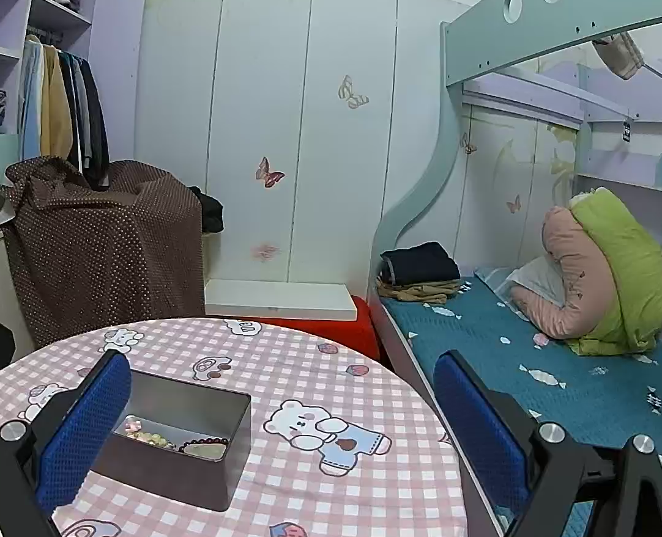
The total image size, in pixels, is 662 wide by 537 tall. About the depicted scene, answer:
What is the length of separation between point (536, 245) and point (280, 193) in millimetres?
1362

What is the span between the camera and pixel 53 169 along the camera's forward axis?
3.231 ft

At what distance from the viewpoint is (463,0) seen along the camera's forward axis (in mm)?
1429

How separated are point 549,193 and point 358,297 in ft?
3.821

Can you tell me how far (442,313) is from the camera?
1403mm

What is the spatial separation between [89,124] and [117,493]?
1435 mm

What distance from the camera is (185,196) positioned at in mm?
1208

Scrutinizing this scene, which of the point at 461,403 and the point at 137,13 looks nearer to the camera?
the point at 461,403

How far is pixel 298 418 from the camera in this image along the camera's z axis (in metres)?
0.401

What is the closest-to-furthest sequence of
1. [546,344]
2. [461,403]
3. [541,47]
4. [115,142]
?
1. [461,403]
2. [541,47]
3. [546,344]
4. [115,142]

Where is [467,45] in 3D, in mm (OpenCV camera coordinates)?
(577, -867, 1247)

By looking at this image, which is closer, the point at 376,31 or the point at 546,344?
the point at 546,344

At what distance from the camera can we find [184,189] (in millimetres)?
1232

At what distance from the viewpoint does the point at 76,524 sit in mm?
202

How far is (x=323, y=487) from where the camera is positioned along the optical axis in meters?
0.304

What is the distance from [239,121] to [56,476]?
162.9 centimetres

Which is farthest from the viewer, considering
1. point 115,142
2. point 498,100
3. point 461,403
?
point 498,100

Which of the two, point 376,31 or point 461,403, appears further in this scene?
point 376,31

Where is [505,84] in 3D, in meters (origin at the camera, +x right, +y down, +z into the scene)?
(0.864, -0.855, 1.517)

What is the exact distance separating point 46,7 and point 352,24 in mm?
1297

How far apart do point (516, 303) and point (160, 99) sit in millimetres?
1777

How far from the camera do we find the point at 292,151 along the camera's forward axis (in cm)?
156.8

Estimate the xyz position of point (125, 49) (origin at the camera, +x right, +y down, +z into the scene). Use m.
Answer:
(-0.866, -0.956, 1.262)
